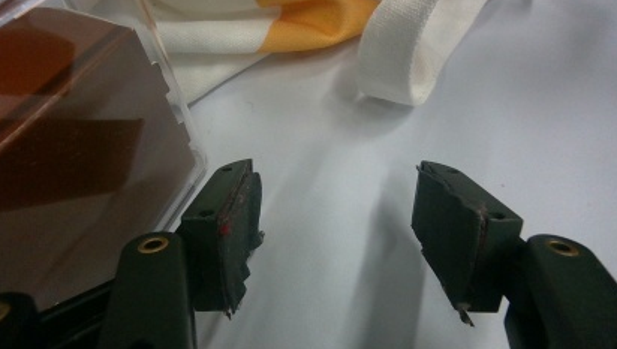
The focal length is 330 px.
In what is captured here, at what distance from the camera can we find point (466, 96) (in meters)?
0.150

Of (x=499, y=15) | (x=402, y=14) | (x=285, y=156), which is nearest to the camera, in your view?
(x=402, y=14)

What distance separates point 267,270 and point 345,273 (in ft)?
0.083

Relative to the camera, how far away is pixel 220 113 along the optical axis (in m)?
0.140

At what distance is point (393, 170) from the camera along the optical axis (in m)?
0.127

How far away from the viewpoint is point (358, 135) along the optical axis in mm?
136

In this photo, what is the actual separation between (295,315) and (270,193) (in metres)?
0.043

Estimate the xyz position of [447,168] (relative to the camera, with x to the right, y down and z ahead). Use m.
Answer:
(0.038, -0.002, 0.090)

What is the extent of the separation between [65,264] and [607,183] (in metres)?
0.179

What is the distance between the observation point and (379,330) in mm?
96

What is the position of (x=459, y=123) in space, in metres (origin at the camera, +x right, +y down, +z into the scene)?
(0.065, -0.022, 0.141)

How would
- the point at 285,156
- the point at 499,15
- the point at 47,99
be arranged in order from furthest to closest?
the point at 499,15, the point at 285,156, the point at 47,99

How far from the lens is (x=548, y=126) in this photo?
5.61 inches

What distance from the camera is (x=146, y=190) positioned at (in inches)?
3.70

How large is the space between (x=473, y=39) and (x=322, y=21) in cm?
8.9

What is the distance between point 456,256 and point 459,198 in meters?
0.013

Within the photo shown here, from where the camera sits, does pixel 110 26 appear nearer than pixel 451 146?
Yes

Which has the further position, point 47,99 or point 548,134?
point 548,134

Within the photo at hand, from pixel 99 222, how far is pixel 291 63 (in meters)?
0.111

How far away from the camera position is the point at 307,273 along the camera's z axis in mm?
105

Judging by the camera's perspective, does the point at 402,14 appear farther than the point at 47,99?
Yes

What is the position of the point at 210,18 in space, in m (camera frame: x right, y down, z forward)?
(-0.039, -0.063, 0.130)

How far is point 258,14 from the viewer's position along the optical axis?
134 millimetres
